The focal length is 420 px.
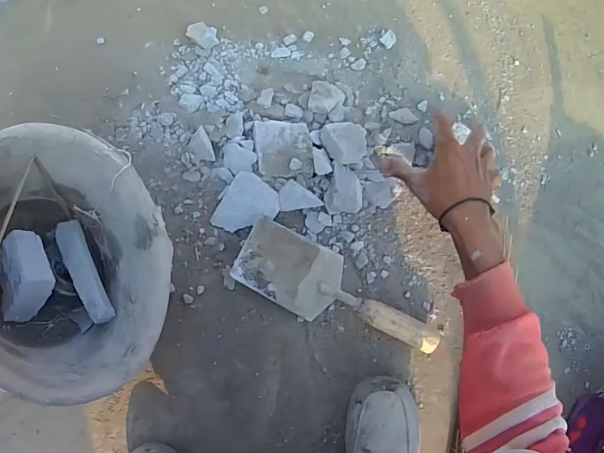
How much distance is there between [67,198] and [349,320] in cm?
41.2

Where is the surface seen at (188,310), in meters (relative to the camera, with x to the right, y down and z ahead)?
(-0.156, 0.116, 0.554)

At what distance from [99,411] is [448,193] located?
55.5cm

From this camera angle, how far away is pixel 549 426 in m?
0.30

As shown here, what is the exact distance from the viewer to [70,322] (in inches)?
19.35

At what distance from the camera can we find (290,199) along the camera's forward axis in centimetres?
56.6

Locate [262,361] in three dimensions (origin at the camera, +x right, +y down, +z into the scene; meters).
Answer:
(-0.051, 0.186, 0.553)

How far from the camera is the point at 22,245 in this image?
401 mm

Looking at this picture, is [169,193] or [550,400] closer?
[550,400]

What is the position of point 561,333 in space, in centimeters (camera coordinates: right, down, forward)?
(44.4, 16.6, 58.5)

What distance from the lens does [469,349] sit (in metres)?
0.38

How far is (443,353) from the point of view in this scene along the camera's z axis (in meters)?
0.57

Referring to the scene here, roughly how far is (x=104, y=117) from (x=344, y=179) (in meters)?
0.38

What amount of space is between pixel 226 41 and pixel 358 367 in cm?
53.2

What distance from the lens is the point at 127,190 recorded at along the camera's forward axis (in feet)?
1.41

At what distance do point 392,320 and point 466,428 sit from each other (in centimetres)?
18.0

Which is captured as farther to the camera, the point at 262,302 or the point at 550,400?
the point at 262,302

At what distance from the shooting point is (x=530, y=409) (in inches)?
12.60

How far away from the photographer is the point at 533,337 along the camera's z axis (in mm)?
356

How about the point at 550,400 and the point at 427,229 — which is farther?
the point at 427,229

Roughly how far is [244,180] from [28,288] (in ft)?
1.02
